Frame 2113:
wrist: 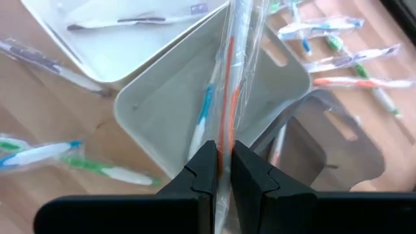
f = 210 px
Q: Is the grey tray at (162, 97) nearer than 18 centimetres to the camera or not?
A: no
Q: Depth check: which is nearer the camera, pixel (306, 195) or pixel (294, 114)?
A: That would be pixel (306, 195).
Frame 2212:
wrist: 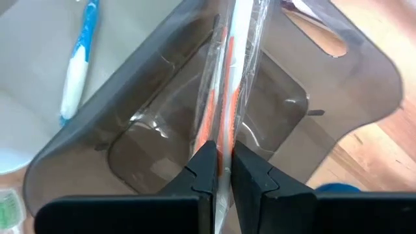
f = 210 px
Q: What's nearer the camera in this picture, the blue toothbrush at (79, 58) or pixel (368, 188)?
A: The blue toothbrush at (79, 58) is the nearer one.
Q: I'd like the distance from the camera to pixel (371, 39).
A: It's roughly 21.7 centimetres from the lens.
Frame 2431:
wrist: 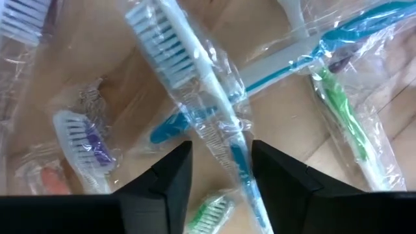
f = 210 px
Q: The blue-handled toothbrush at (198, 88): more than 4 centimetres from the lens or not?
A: yes
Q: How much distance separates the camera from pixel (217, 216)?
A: That's 12.0 centimetres.
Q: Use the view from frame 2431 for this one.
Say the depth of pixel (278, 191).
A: I'd estimate 7.9 centimetres.
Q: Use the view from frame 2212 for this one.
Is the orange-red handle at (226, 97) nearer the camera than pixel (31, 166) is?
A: yes
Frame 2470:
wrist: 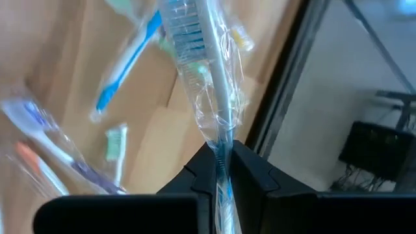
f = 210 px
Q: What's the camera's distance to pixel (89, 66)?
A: I'd estimate 17.8 centimetres.
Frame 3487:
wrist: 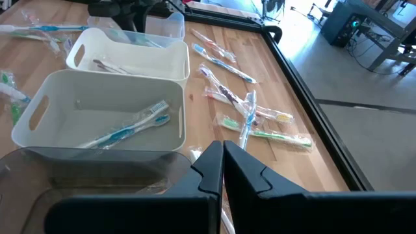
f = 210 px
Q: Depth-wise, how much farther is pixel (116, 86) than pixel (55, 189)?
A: Roughly 6.5 centimetres farther from the camera.
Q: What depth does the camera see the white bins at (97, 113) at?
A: 36.2 centimetres from the camera.
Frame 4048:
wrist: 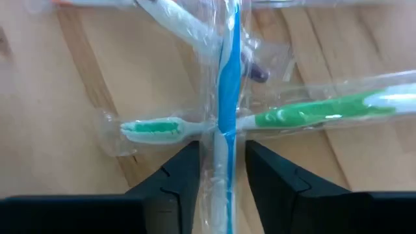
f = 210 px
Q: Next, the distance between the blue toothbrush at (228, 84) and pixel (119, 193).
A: My estimate is 8.4 centimetres.
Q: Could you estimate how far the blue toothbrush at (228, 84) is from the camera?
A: Roughly 9.3 centimetres.
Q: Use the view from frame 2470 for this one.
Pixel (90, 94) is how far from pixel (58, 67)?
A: My estimate is 3.0 centimetres.
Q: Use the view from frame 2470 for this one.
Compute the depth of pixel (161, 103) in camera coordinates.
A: 21.9 centimetres, roughly.
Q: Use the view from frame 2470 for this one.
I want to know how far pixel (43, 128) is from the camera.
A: Roughly 16.7 centimetres.
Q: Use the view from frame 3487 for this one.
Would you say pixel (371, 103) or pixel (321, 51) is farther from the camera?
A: Pixel (321, 51), I'd say.
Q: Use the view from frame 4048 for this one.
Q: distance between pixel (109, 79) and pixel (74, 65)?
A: They're about 2.2 centimetres apart.
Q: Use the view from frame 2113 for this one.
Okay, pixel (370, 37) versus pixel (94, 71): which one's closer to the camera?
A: pixel (94, 71)
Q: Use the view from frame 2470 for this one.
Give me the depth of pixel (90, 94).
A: I'd say 18.4 centimetres.
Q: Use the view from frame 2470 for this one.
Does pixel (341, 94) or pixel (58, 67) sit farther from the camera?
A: That's pixel (341, 94).
